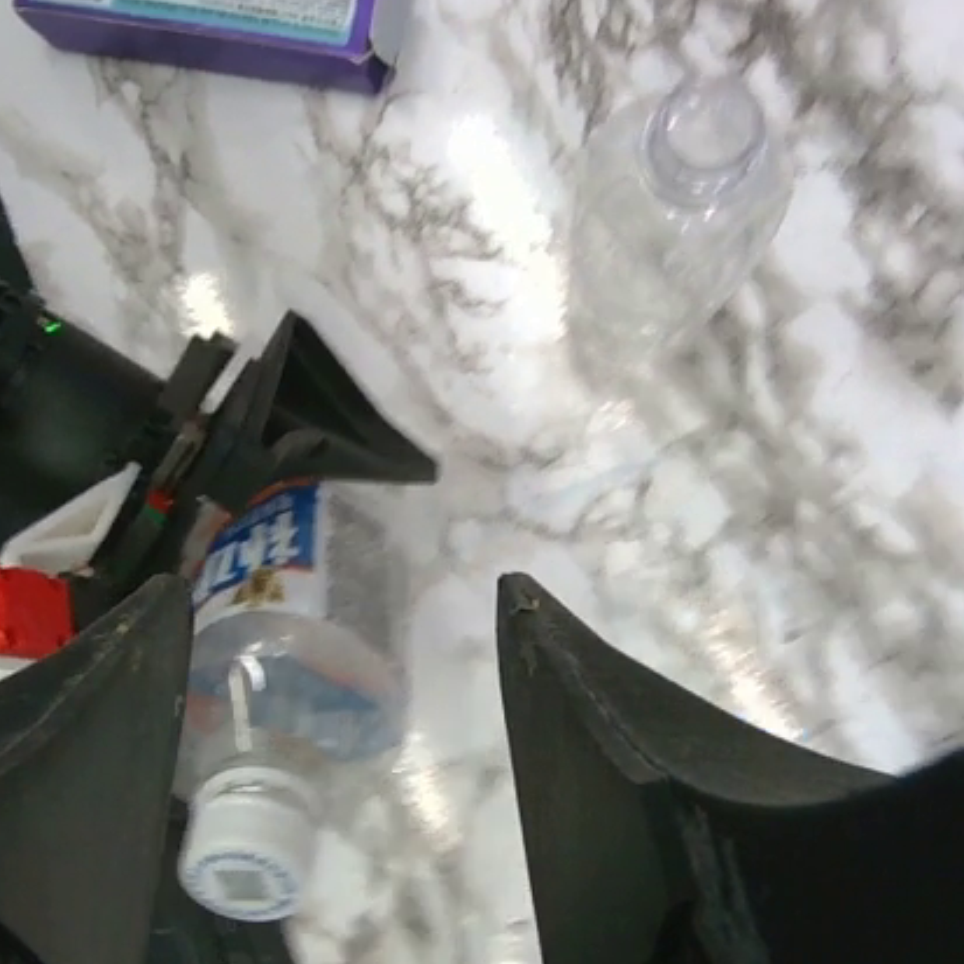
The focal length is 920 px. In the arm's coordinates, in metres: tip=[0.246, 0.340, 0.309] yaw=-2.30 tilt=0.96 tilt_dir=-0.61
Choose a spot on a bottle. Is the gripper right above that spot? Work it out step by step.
Bottle: at (297, 687)
Where the gripper would land: (474, 558)
Gap right in the image ≈ -0.028 m
Gap up in the image ≈ -0.027 m
Image right, in the arm's axes = (cos(yaw), sin(yaw)) = (cos(-2.30), sin(-2.30)) = (-0.666, -0.746)
Image up, in the arm's axes = (-sin(yaw), cos(yaw)) = (0.746, -0.666)
Move = gap right × image right + gap up × image up = -0.028 × (-0.666, -0.746) + (-0.027) × (0.746, -0.666) = (-0.001, 0.039) m
Target = tip + move = (0.246, 0.340) + (-0.001, 0.039) = (0.245, 0.379) m
Length of the move = √((-0.001)² + 0.039²) = 0.039 m
Lined up (within 0.02 m)? 0.039 ≥ 0.02, so no
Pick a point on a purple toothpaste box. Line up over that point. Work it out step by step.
Purple toothpaste box: at (313, 17)
Where the gripper would land: (474, 558)
Gap right in the image ≈ -0.065 m
Gap up in the image ≈ 0.249 m
Image right, in the arm's axes = (cos(yaw), sin(yaw)) = (cos(-2.30), sin(-2.30)) = (-0.666, -0.746)
Image up, in the arm's axes = (-sin(yaw), cos(yaw)) = (0.746, -0.666)
Move = gap right × image right + gap up × image up = -0.065 × (-0.666, -0.746) + 0.249 × (0.746, -0.666) = (0.229, -0.117) m
Target = tip + move = (0.246, 0.340) + (0.229, -0.117) = (0.475, 0.223) m
Length of the move = √(0.229² + (-0.117)²) = 0.257 m
Already lined up (within 0.02 m)? 0.257 ≥ 0.02, so no
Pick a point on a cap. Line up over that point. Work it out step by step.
Cap: at (250, 829)
Where the gripper would land: (474, 558)
Gap right in the image ≈ -0.033 m
Gap up in the image ≈ -0.055 m
Image right, in the arm's axes = (cos(yaw), sin(yaw)) = (cos(-2.30), sin(-2.30)) = (-0.666, -0.746)
Image up, in the arm's axes = (-sin(yaw), cos(yaw)) = (0.746, -0.666)
Move = gap right × image right + gap up × image up = -0.033 × (-0.666, -0.746) + (-0.055) × (0.746, -0.666) = (-0.019, 0.061) m
Target = tip + move = (0.246, 0.340) + (-0.019, 0.061) = (0.227, 0.401) m
Length of the move = √((-0.019)² + 0.061²) = 0.064 m
Already lined up (within 0.02 m)? 0.064 ≥ 0.02, so no
